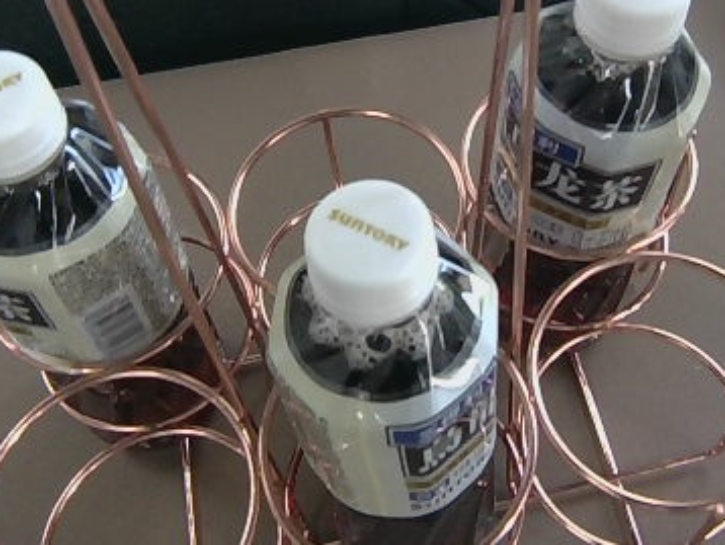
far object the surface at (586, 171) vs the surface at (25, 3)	surface at (25, 3)
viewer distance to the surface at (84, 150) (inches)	11
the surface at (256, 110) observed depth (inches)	20
